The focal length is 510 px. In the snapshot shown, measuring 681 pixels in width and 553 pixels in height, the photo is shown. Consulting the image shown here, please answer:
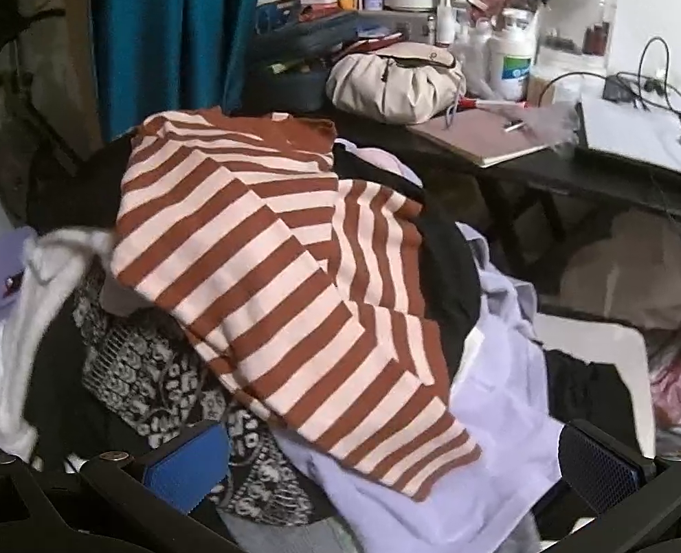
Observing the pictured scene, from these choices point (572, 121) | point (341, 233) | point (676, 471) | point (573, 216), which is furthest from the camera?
point (573, 216)

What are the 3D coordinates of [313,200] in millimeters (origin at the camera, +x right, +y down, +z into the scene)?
(-23, -64, 442)

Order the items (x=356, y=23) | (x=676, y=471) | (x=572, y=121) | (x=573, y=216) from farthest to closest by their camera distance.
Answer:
1. (x=573, y=216)
2. (x=356, y=23)
3. (x=572, y=121)
4. (x=676, y=471)

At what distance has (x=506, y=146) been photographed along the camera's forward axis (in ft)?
2.390

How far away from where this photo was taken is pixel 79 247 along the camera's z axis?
0.487 m

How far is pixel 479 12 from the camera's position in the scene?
959 millimetres

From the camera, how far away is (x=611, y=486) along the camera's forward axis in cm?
8.9

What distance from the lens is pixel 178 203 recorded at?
0.390 meters

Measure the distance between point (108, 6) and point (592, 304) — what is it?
103.2 cm

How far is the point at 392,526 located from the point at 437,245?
0.917ft

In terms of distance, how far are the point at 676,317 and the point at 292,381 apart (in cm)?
92.8

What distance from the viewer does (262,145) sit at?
0.486 m

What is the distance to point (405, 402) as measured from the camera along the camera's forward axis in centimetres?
41.4

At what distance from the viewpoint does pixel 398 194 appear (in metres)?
0.516

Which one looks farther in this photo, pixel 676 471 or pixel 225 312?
pixel 225 312

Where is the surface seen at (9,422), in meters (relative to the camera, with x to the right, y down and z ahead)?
(-0.426, 0.176, 0.547)

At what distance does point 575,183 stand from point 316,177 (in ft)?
1.348

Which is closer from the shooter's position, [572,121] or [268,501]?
[268,501]

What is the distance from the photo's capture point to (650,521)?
6.0 cm

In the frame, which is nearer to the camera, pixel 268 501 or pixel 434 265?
pixel 268 501

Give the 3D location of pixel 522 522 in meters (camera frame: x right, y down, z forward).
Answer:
(0.178, 0.245, 0.456)

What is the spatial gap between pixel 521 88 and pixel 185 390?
802 millimetres

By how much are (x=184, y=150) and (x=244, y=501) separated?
0.977 feet
